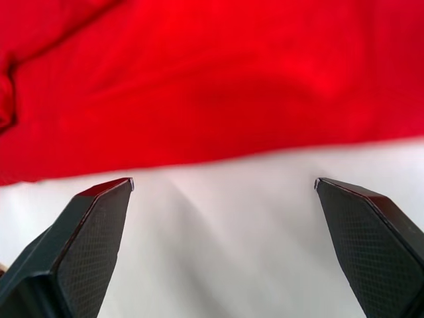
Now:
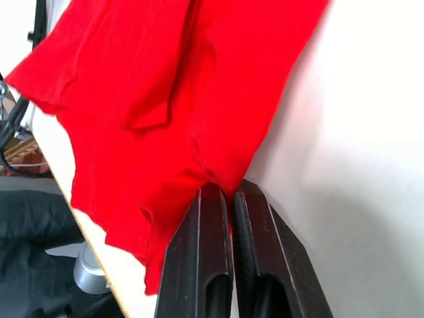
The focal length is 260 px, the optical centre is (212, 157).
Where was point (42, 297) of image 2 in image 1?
out of view
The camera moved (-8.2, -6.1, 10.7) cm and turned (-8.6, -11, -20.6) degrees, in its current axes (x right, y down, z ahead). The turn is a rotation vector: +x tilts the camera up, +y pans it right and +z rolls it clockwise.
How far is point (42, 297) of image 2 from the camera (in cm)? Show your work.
In image 1: out of view, so can't triangulate
Depth by eye ≈ 51.1 cm
